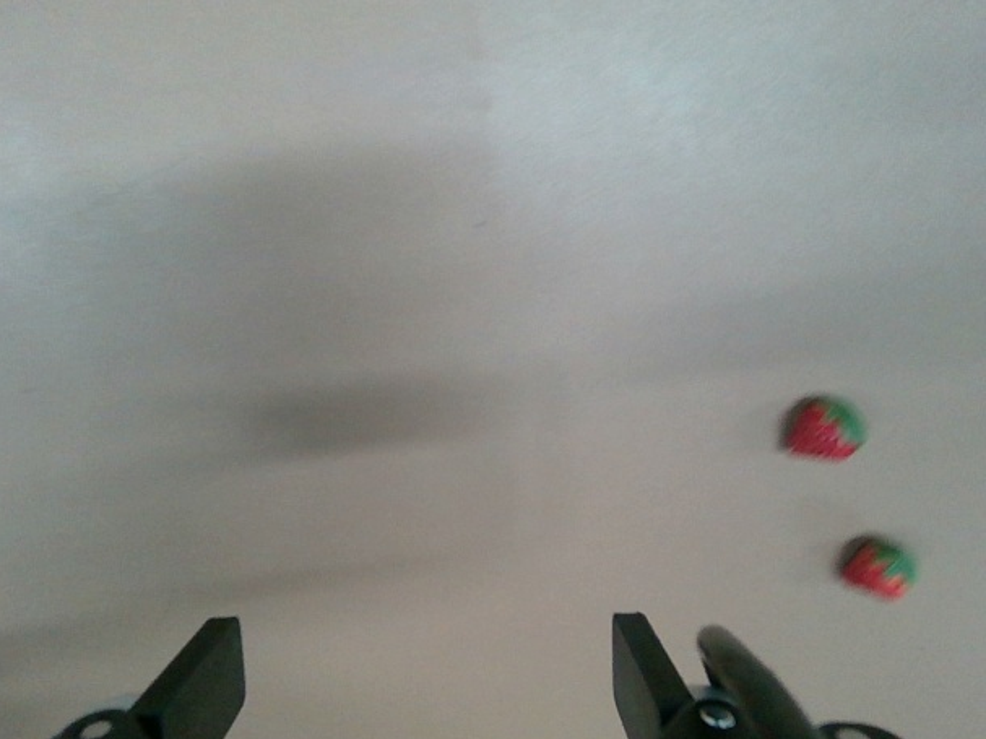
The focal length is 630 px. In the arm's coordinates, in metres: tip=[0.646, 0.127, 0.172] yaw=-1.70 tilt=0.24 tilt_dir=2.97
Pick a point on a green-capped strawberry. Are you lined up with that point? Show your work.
Green-capped strawberry: at (825, 426)
Spot straight below the gripper: (448, 387)
Error right in the picture ≈ 0.196 m
Error up in the picture ≈ -0.019 m
Picture right, in the arm's axes = (cos(yaw), sin(yaw)) = (cos(-1.70), sin(-1.70)) = (-0.129, -0.992)
Picture up, in the arm's axes = (-sin(yaw), cos(yaw)) = (0.992, -0.129)
Move = error right × picture right + error up × picture up = 0.196 × (-0.129, -0.992) + (-0.019) × (0.992, -0.129) = (-0.044, -0.192) m
Goal = tip + move = (0.646, 0.127) + (-0.044, -0.192) = (0.602, -0.065) m
Distance to move = √((-0.044)² + (-0.192)²) = 0.197 m
Lined up (within 0.02 m)? 0.197 ≥ 0.02, so no
